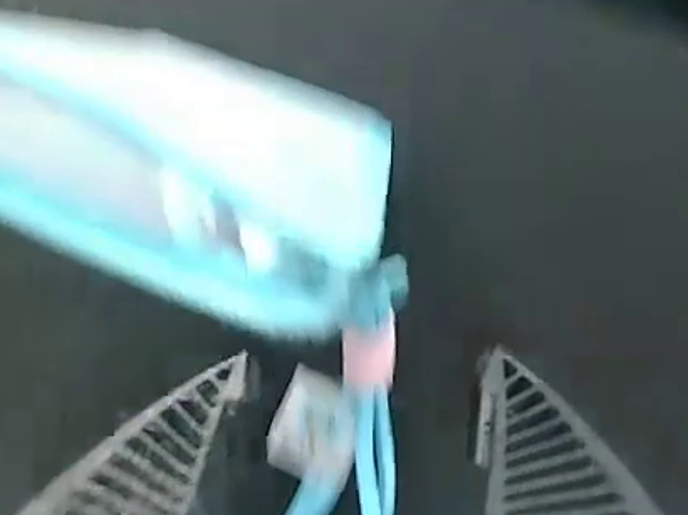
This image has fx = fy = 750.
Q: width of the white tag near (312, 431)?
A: Roughly 2.8 cm.
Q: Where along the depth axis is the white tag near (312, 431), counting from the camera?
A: 25.2 cm or so.
